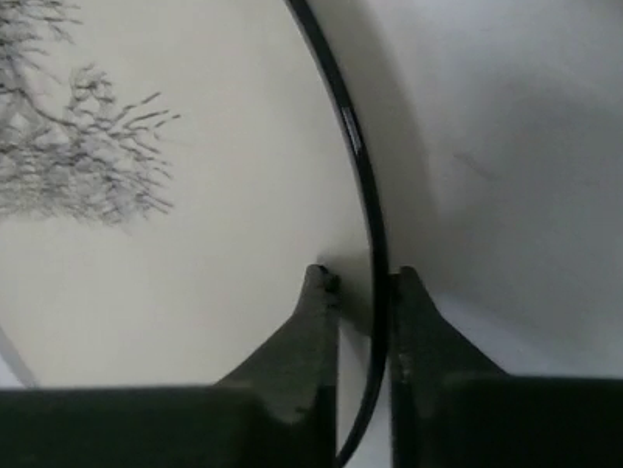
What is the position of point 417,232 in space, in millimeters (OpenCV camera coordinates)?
(26, 0, 146)

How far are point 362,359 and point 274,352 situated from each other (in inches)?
2.90

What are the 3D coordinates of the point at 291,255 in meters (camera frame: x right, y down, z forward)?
(-0.005, 0.006, 0.170)

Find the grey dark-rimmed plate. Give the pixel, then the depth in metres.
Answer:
(134,118), 0.190 metres

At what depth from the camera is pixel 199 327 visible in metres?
0.21

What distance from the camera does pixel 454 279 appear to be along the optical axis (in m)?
0.14

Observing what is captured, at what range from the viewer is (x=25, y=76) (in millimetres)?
216

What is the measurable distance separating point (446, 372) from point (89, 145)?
163mm

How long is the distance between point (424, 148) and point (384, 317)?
0.149 ft

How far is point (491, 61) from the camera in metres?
0.12

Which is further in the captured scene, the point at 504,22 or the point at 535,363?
the point at 535,363

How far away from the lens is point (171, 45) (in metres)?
0.17

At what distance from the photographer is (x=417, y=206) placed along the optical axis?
14.3cm

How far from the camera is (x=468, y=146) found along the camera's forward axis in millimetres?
130

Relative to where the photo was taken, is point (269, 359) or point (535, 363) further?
point (535, 363)

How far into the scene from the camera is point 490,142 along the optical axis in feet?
0.41

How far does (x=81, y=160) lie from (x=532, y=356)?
0.16 m

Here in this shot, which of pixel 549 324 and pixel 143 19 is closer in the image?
pixel 549 324
